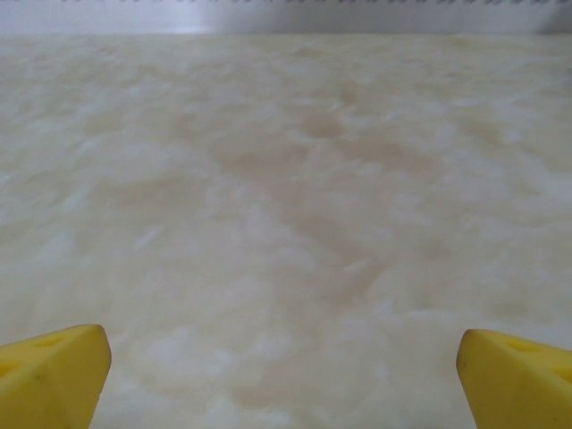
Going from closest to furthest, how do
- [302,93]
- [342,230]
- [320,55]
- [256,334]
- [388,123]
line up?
1. [256,334]
2. [342,230]
3. [388,123]
4. [302,93]
5. [320,55]

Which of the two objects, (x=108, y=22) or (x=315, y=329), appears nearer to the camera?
(x=315, y=329)

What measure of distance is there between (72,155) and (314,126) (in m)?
0.180

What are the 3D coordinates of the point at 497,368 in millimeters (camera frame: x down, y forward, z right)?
(34, 79, 49)

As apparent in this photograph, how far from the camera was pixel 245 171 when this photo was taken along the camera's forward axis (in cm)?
24.1

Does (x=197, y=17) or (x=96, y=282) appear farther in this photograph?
(x=197, y=17)

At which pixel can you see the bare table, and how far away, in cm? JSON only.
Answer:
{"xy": [287, 223], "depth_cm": 20.9}

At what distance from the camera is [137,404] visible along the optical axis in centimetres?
14.0

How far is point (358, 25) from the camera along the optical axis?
1.375 feet

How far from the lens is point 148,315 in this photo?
166 mm

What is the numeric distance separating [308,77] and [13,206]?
0.264m

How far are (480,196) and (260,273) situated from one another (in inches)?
6.23

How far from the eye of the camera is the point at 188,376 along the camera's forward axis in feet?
0.485

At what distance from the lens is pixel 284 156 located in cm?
25.4

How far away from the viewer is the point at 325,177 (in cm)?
24.0

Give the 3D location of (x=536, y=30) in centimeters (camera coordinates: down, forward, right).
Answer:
(-23.9, 44.6, 32.9)

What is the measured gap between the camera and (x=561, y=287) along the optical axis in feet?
0.610

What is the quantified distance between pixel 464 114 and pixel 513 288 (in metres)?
0.179
